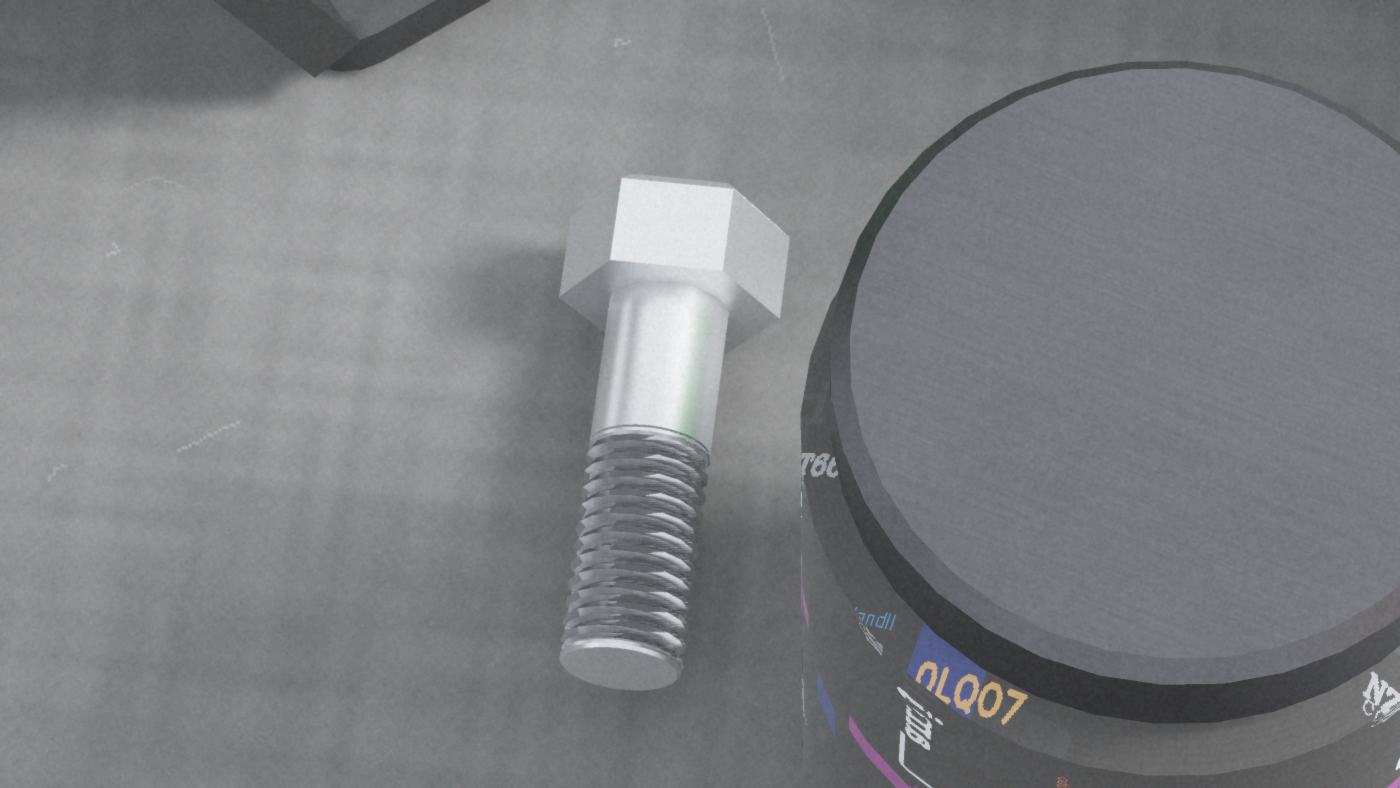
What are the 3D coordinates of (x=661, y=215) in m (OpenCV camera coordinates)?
(-0.005, -0.023, 0.570)

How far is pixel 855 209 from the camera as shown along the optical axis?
597 mm

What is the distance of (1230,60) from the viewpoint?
0.606 meters

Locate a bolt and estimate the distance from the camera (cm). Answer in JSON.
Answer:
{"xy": [655, 405], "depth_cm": 56.4}

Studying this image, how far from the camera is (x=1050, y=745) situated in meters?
0.456

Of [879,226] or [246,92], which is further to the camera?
[246,92]

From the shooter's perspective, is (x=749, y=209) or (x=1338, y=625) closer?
(x=1338, y=625)

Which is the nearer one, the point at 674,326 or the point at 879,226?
the point at 879,226

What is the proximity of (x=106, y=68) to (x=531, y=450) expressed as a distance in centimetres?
8.2

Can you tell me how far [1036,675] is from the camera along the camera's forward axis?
0.446 meters

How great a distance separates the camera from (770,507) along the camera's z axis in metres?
0.580

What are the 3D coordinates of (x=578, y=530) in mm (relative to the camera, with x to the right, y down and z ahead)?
(-15, 17, 565)

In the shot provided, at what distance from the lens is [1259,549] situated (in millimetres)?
443

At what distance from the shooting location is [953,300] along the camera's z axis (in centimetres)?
45.6

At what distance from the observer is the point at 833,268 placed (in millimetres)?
594

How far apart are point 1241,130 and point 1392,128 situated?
0.468 ft

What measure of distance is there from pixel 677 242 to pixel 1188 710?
0.142m

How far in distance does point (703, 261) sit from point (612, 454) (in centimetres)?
2.7
